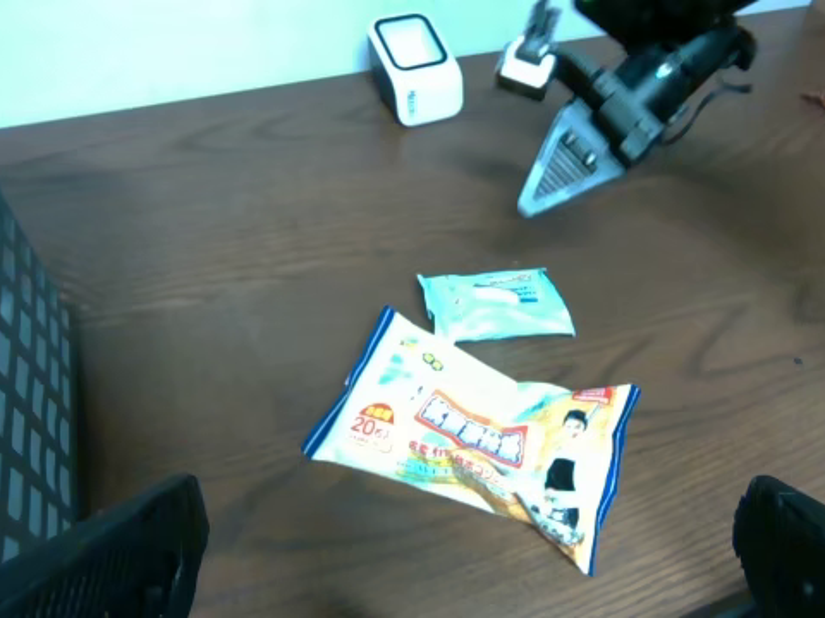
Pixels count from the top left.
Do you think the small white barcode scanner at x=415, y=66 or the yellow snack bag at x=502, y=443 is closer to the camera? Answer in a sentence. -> Out of the small white barcode scanner at x=415, y=66 and the yellow snack bag at x=502, y=443, closest to the camera is the yellow snack bag.
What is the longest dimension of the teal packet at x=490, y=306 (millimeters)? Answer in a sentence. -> The maximum extent of the teal packet at x=490, y=306 is roughly 127 mm.
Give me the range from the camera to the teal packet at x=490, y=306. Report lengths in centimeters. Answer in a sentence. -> In camera coordinates, the teal packet at x=490, y=306 has a depth of 51.1 cm.
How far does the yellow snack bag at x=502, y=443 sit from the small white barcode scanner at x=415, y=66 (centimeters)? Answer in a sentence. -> The small white barcode scanner at x=415, y=66 and the yellow snack bag at x=502, y=443 sit about 46.0 cm from each other.
